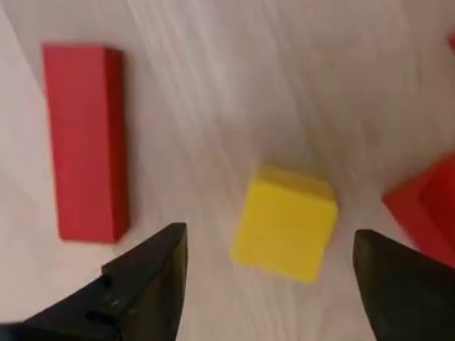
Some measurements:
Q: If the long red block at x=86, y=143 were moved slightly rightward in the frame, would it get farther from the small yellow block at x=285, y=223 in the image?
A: no
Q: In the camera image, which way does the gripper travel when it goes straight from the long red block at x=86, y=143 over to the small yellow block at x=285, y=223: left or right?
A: right
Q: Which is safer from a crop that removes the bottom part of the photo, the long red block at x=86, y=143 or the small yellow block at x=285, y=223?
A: the long red block
